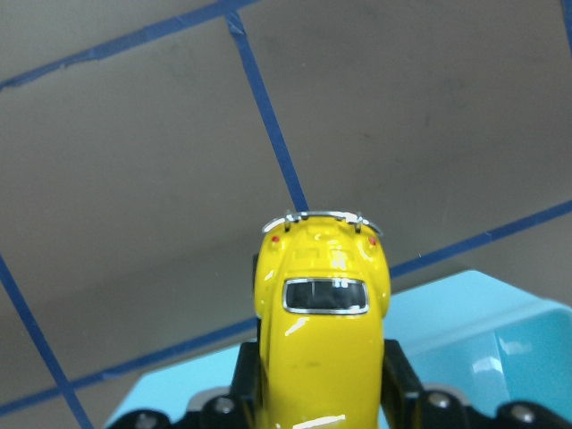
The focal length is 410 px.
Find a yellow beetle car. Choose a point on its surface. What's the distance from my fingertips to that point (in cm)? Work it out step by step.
Where the fingertips would meet: pixel (319, 367), depth ≈ 16.0 cm
Yellow beetle car: pixel (323, 272), depth ≈ 13.8 cm
Ahead = object depth − fingertip depth = 13.8 − 16.0 = -2.2 cm
Right of the fingertips ≈ 0.0 cm
Down from the fingertips ≈ -4.0 cm
Straight-line distance = √(ahead² + right² + down²) = √((-2.2)² + 0.0² + (-4.0)²) = 4.6 cm
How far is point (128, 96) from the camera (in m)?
0.31
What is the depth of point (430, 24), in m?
0.30
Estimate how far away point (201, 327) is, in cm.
34.3
